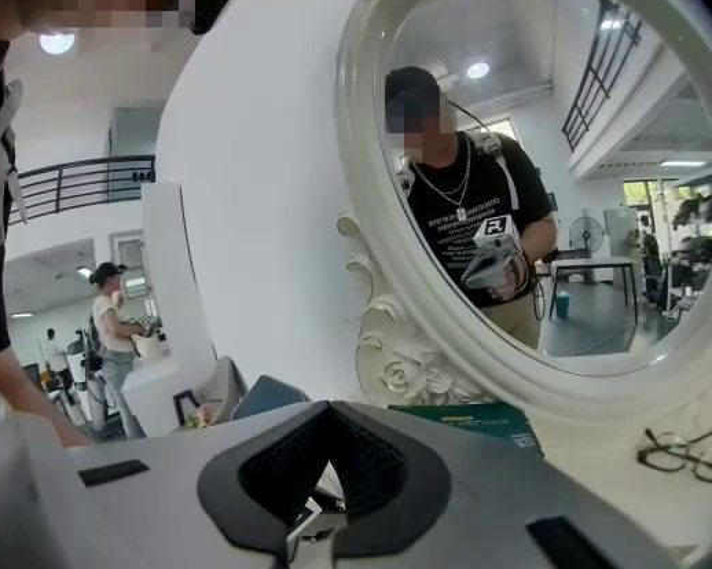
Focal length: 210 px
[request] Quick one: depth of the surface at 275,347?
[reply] roughly 56.1 centimetres
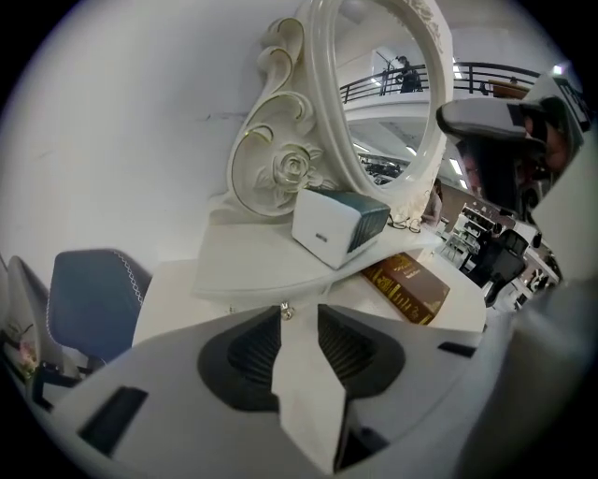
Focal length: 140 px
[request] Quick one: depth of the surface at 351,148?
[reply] roughly 21.0 centimetres
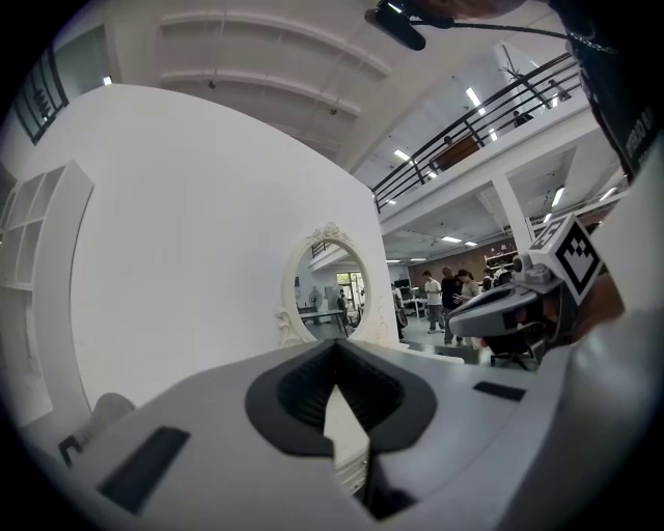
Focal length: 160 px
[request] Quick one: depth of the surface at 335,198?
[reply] roughly 102.4 centimetres
